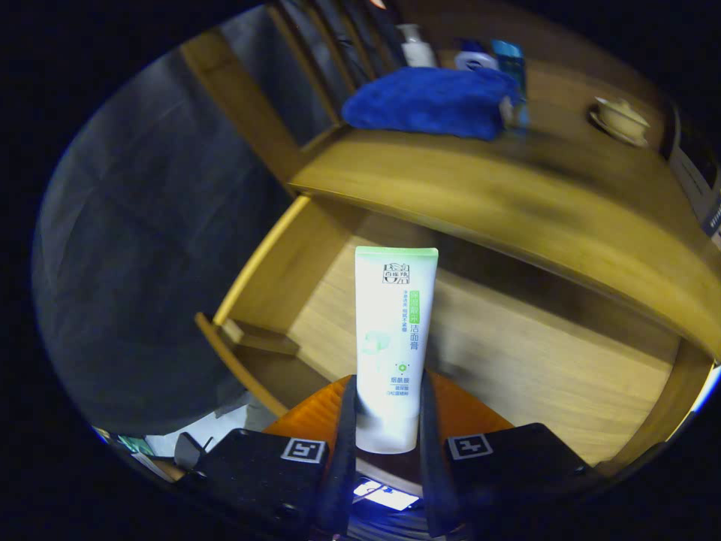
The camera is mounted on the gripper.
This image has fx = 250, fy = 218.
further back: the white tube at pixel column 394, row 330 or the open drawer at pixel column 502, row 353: the open drawer
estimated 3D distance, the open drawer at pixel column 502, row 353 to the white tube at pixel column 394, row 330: 17 cm
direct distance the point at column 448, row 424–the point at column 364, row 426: 5 cm
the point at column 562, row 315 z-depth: 19 cm
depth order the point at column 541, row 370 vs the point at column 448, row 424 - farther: the point at column 541, row 370
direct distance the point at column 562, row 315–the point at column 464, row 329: 11 cm
